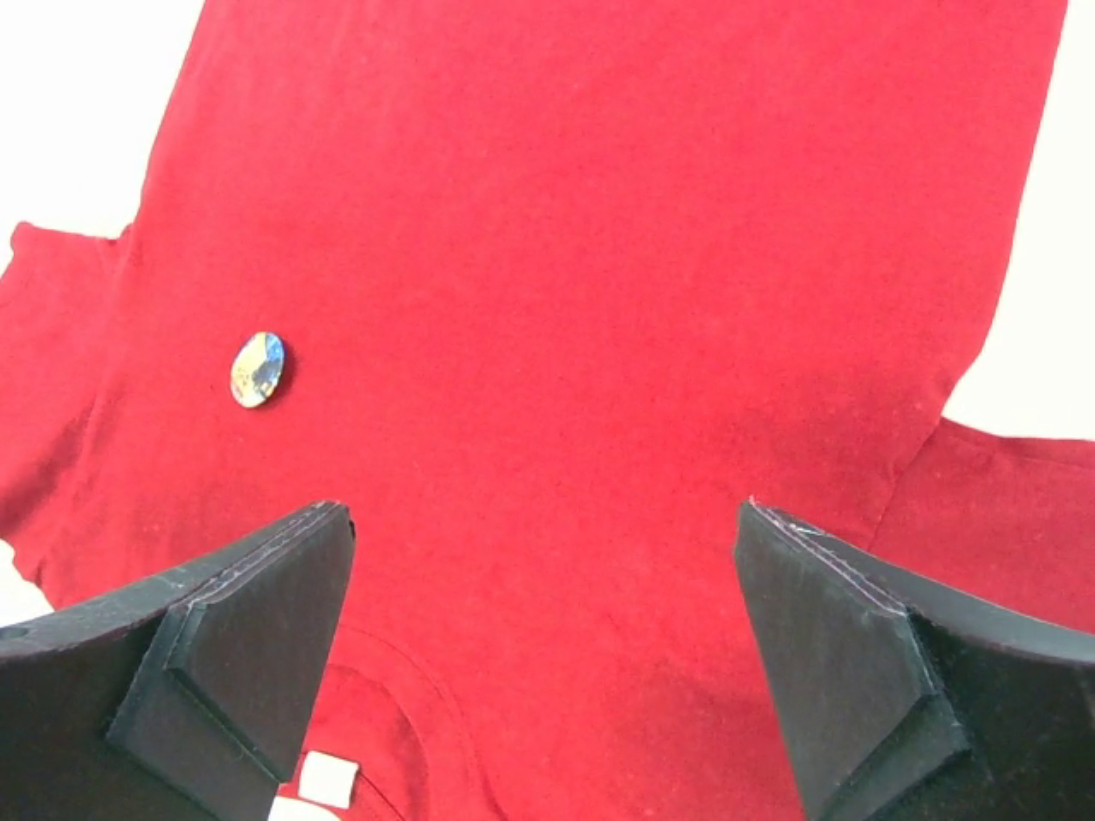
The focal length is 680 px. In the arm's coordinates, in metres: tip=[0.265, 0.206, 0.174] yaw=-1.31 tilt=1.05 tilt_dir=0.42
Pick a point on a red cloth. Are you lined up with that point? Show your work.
Red cloth: pixel (603, 272)
Going straight down, the gripper lands at: (636, 506)
Error right in the picture: about -0.015 m
Error up in the picture: about 0.116 m
Picture right, in the arm's axes = (cos(yaw), sin(yaw)) = (cos(-1.31), sin(-1.31)) = (0.258, -0.966)
Picture up, in the arm's axes = (-sin(yaw), cos(yaw)) = (0.966, 0.258)
Move = error right * picture right + error up * picture up = -0.015 * (0.258, -0.966) + 0.116 * (0.966, 0.258) = (0.108, 0.044) m
Target = tip + move = (0.265, 0.206) + (0.108, 0.044) = (0.373, 0.250) m
Distance to move = sqrt(0.108^2 + 0.044^2) = 0.117 m
Lined up (within 0.02 m)? 0.117 >= 0.02, so no
